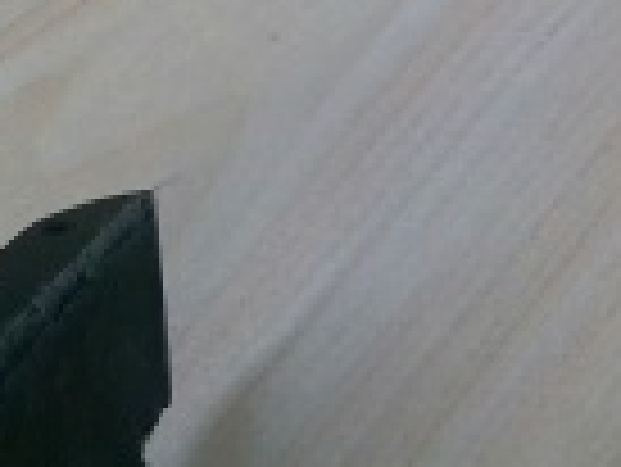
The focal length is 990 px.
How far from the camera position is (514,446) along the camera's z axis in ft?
0.371

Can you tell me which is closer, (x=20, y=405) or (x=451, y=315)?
(x=20, y=405)

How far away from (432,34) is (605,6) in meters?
0.025

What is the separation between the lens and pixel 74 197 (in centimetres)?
13.3

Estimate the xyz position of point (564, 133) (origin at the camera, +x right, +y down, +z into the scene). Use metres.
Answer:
(0.034, -0.013, 0.129)

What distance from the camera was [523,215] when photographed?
0.125 m

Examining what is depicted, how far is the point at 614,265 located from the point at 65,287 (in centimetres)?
6.9

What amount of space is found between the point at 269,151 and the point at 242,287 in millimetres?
19

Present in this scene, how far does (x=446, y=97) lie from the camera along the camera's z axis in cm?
13.3

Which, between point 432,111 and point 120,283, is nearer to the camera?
point 120,283

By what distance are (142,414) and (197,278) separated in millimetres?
34

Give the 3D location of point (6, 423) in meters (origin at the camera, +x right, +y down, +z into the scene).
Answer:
(-0.020, 0.013, 0.072)

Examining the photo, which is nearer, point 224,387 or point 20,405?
point 20,405

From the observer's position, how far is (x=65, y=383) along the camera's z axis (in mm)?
80

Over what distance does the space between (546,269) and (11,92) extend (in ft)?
0.249

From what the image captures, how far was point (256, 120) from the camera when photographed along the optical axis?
0.135 metres

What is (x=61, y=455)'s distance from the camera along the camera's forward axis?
8.0cm

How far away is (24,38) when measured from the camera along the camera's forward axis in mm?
144

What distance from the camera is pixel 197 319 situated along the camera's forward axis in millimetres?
124

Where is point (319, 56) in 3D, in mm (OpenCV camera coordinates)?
(2, -25, 138)

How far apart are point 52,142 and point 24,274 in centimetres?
5.8
